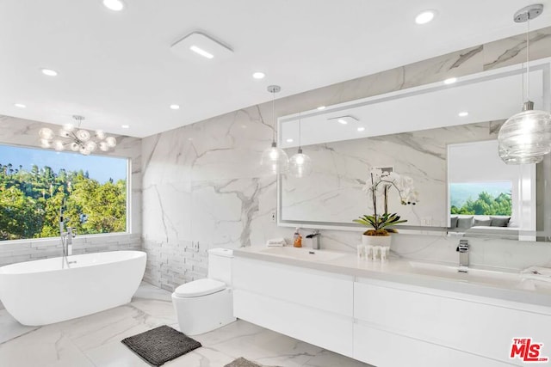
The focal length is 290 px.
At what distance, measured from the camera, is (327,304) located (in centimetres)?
219

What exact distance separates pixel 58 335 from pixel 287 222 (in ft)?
8.93

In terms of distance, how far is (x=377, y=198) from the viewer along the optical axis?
256 cm

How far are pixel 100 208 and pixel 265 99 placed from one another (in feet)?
11.7

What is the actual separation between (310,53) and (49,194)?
175 inches

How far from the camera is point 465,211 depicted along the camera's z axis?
2172mm

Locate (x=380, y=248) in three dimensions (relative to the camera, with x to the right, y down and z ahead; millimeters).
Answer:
(835, 522, 2320)

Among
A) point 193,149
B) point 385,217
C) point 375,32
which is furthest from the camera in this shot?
point 193,149

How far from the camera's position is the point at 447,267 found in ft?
6.83

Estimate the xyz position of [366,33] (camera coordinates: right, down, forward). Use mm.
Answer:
(629, -1043, 2014)

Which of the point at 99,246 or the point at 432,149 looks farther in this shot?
the point at 99,246

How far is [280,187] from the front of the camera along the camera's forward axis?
3273 mm

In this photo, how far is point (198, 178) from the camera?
13.9 feet

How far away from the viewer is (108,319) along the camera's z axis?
3.52 m

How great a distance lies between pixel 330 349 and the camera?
2.17m

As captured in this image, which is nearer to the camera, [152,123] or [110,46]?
[110,46]

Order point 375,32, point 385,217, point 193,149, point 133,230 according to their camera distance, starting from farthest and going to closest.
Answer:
point 133,230 > point 193,149 > point 385,217 > point 375,32

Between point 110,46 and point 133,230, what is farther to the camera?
point 133,230

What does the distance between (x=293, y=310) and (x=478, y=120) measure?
2027 millimetres

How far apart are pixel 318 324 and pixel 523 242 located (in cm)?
154

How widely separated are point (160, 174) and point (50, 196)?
63.1 inches

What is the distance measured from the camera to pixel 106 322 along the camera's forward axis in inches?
135

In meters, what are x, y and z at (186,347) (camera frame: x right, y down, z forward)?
(-0.86, 1.59, 2.80)
